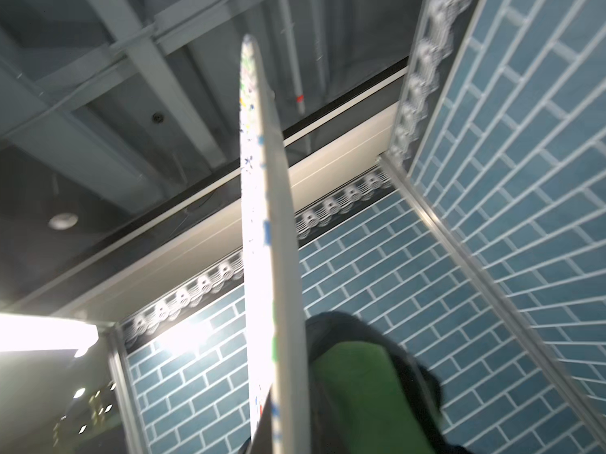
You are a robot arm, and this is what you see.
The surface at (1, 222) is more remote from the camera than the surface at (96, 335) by 1002 millimeters.
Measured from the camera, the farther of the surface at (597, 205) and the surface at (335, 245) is the surface at (335, 245).
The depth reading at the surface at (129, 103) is 1653 millimeters.
